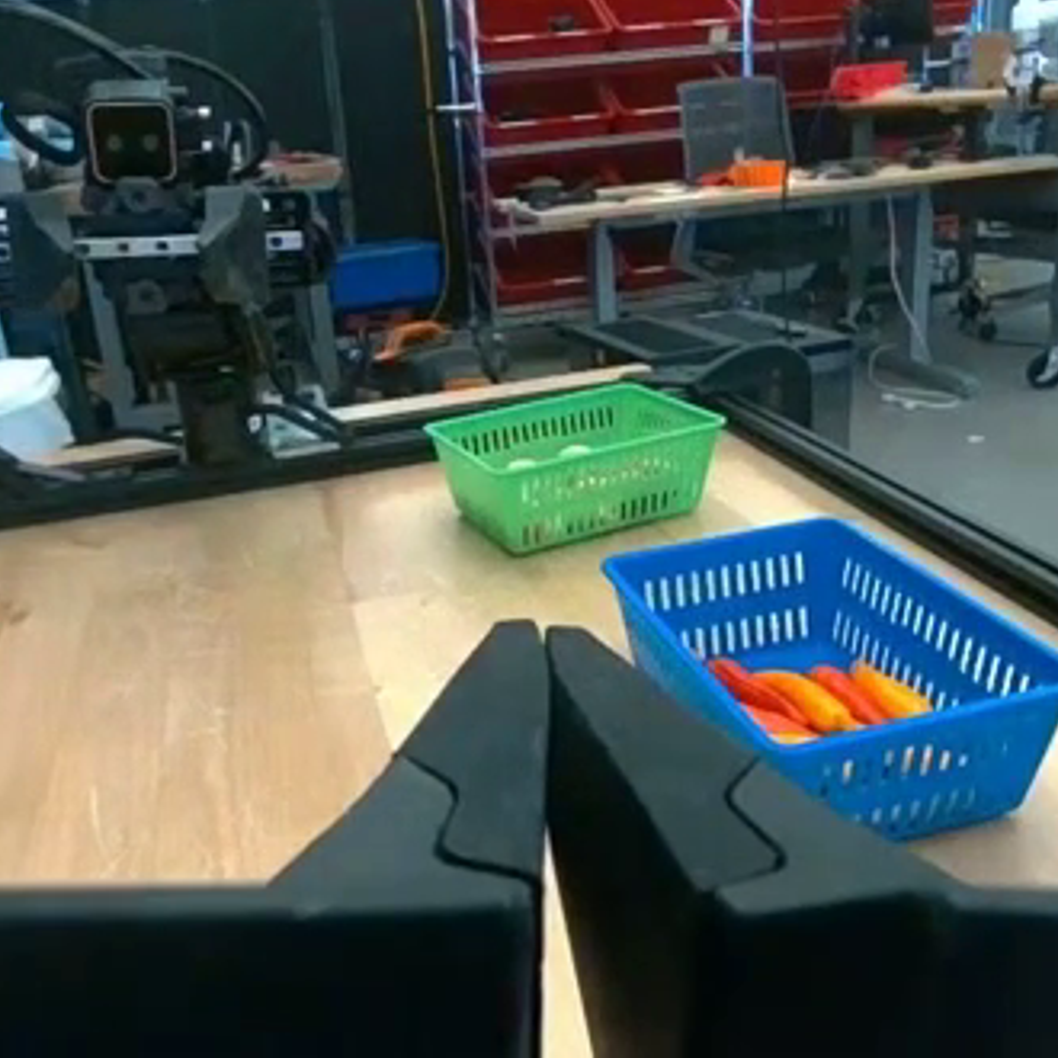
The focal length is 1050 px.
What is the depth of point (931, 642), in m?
0.398
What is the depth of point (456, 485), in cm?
64.5
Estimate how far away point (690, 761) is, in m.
0.075
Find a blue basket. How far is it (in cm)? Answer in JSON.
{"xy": [790, 594], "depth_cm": 45.6}
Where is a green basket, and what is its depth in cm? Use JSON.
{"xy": [649, 453], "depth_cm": 59.1}
